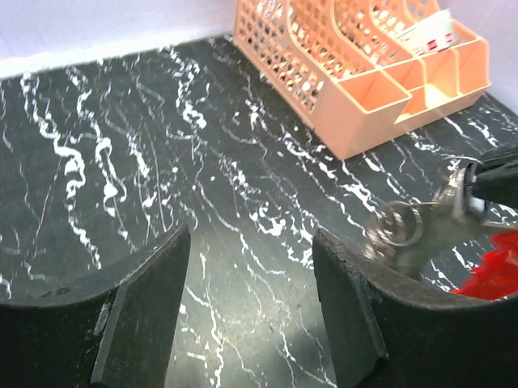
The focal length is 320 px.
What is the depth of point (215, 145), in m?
0.431
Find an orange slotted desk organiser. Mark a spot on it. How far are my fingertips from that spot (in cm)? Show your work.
Where the fingertips would meet: pixel (249, 236), depth ~ 14.9 cm
Orange slotted desk organiser: pixel (332, 56), depth ~ 50.2 cm
Forward = object depth - fingertip depth = 50.2 - 14.9 = 35.3 cm
Right of the fingertips ~ 12.8 cm
Down from the fingertips ~ -24.1 cm
Straight-line distance = sqrt(forward**2 + right**2 + down**2) = sqrt(35.3**2 + 12.8**2 + (-24.1)**2) = 44.6 cm
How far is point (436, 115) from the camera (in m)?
0.509
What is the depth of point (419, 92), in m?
0.469
